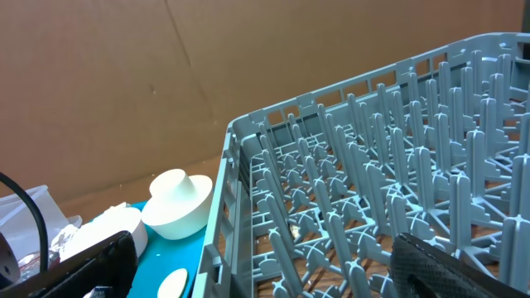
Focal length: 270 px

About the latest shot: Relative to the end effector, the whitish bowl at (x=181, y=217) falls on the left.
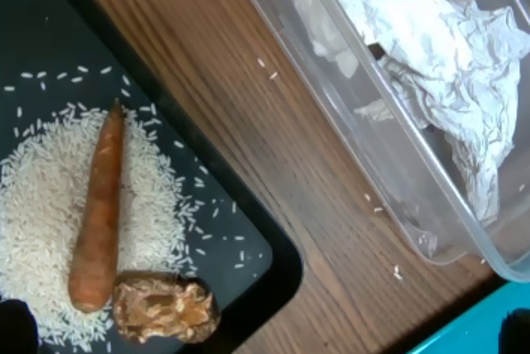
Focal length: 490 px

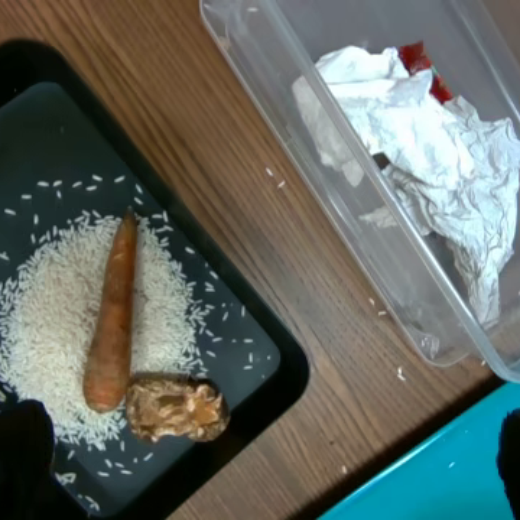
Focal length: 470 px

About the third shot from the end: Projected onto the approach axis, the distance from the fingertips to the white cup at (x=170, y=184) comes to 273 millimeters.
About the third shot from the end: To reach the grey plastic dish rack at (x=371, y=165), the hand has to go right.
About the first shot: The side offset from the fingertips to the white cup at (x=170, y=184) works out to 141 millimeters to the left.
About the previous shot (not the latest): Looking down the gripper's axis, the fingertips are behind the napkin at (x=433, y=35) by 231 millimeters.
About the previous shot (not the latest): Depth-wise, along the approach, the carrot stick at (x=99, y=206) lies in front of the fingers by 173 millimeters.
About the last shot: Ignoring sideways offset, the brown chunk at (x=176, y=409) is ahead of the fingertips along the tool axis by 155 millimeters.
